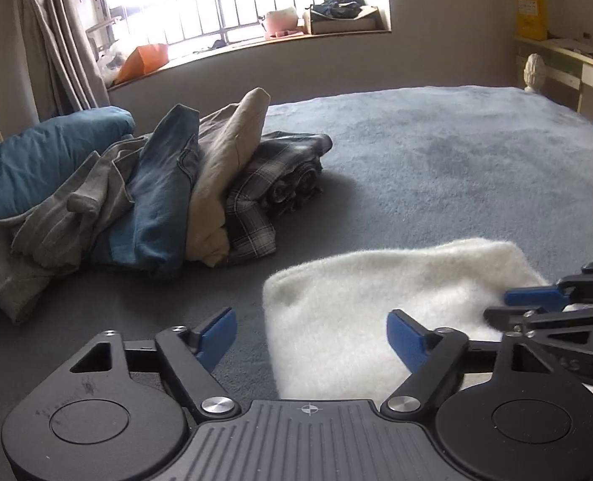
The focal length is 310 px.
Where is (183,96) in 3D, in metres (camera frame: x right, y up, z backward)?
(-0.536, 0.674, -1.302)

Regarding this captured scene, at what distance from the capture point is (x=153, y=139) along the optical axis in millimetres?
408

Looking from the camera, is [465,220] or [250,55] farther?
[250,55]

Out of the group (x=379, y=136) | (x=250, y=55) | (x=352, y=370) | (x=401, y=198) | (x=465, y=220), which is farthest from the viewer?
(x=250, y=55)

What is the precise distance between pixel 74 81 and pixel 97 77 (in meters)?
0.172

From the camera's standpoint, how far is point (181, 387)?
6.8cm

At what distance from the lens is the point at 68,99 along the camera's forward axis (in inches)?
38.93

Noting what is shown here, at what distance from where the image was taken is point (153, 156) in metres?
0.399

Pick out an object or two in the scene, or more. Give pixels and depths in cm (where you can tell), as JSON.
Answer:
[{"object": "desk", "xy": [583, 78]}, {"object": "folded white fluffy garment", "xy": [373, 292], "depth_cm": 22.8}, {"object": "grey bed cover", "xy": [457, 166], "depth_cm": 42.4}, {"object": "blue pillow", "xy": [37, 162]}]

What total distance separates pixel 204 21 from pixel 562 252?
7.279ft

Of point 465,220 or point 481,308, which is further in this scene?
point 465,220

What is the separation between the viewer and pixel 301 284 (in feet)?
0.819

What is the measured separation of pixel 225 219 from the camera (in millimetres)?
339

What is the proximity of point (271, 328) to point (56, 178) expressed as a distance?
555mm

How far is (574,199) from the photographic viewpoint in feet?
1.054

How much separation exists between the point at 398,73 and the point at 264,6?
1057mm

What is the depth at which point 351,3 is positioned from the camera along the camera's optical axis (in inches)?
52.11

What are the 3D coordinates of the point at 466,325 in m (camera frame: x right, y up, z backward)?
(0.116, -0.059, -0.188)
